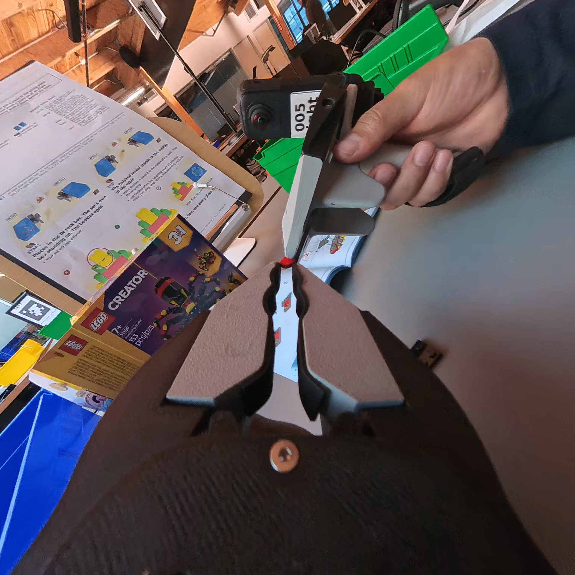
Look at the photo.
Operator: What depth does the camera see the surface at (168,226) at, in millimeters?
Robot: 278 millimeters
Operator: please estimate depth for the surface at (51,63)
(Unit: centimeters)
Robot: 358 centimeters
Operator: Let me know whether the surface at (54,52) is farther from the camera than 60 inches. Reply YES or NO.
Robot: YES
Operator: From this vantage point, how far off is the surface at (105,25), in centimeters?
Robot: 406 centimeters
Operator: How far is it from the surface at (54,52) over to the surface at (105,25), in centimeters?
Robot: 100 centimeters
